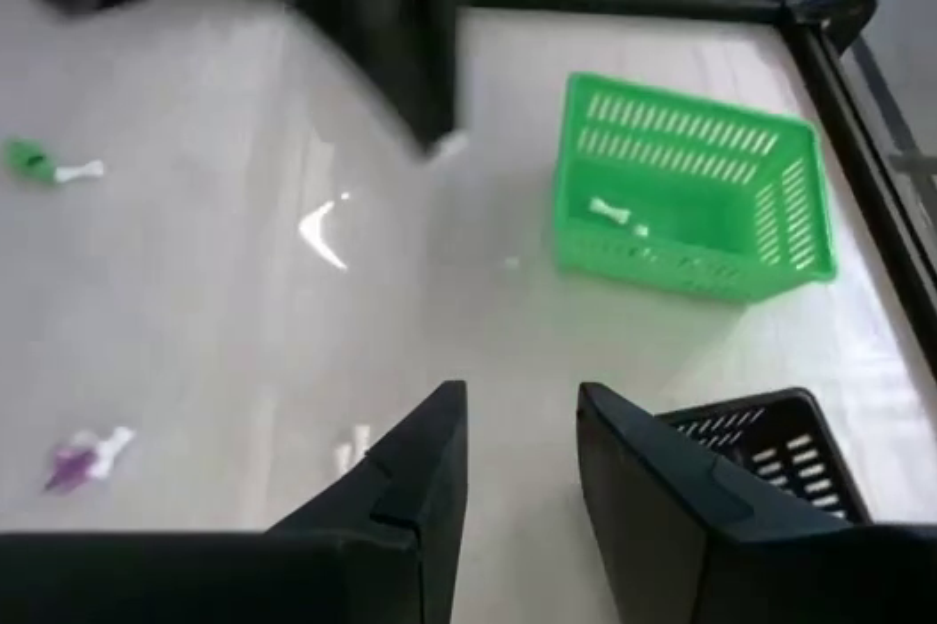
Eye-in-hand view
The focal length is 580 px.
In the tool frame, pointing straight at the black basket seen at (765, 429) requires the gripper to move down.
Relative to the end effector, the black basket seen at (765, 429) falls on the right.
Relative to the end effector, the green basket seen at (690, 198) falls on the right.
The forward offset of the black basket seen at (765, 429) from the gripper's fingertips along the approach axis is 14.5 centimetres.
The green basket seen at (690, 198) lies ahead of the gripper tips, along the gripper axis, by 28.8 centimetres.
